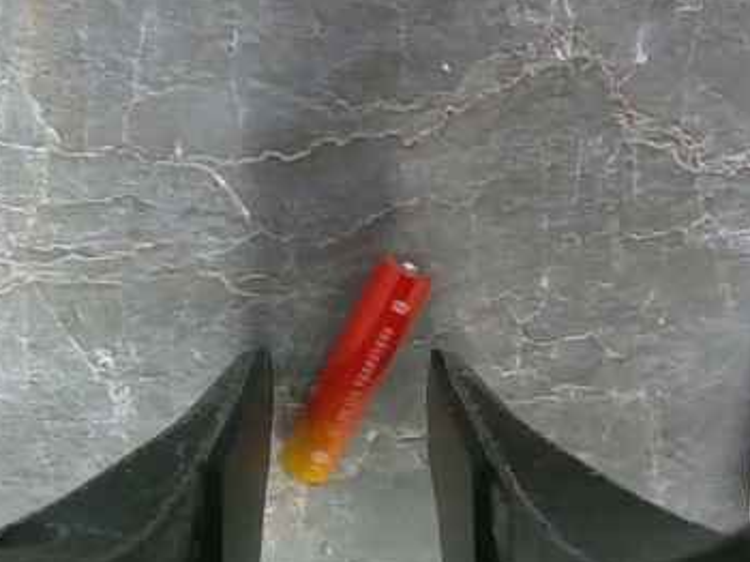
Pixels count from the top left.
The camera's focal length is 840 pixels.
How far does the red-orange battery at 397,288 lie from the point of view of this shot?
Options: 59mm | 37mm | 149mm | 94mm
149mm
what sideways move puts the gripper in line with the red-orange battery at 397,288? In mm, please. A rough figure will do.
Right 9mm
